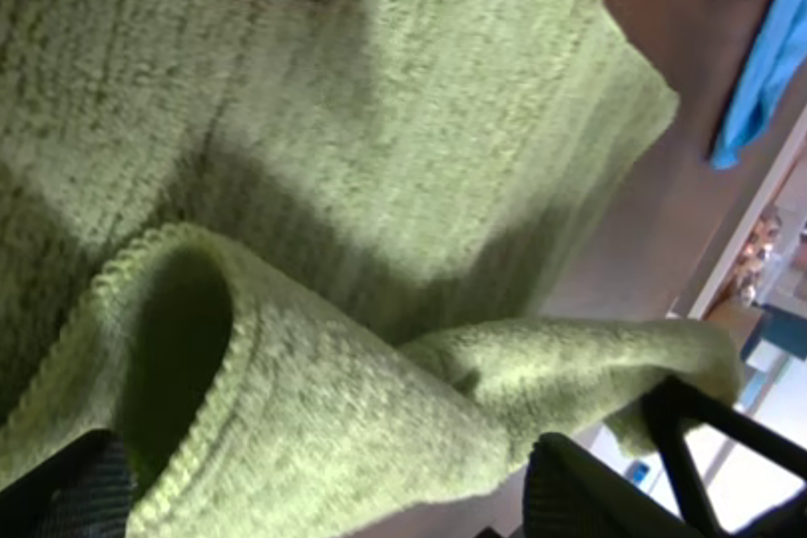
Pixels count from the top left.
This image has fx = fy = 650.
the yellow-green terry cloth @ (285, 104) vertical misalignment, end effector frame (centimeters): 3.7 up
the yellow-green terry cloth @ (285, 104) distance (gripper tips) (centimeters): 7.2
